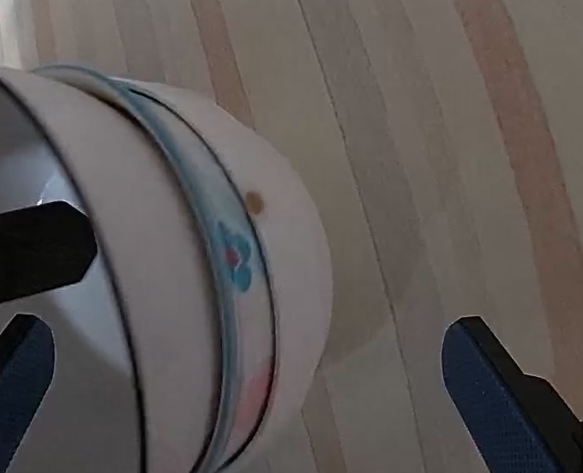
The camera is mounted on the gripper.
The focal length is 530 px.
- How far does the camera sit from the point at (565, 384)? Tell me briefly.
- The point at (565, 384) lies at roughly 11.9 cm from the camera.
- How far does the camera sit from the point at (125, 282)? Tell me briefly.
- The point at (125, 282) lies at roughly 7.5 cm from the camera.
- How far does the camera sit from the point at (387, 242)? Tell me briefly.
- The point at (387, 242) lies at roughly 14.0 cm from the camera.
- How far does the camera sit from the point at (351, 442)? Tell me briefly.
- The point at (351, 442) lies at roughly 15.5 cm from the camera.
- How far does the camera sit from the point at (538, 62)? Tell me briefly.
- The point at (538, 62) lies at roughly 11.1 cm from the camera.
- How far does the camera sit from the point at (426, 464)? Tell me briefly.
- The point at (426, 464) lies at roughly 14.3 cm from the camera.
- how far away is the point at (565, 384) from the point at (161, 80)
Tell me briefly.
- As the crow flies, the point at (161, 80) to the point at (565, 384) is 15.6 cm.
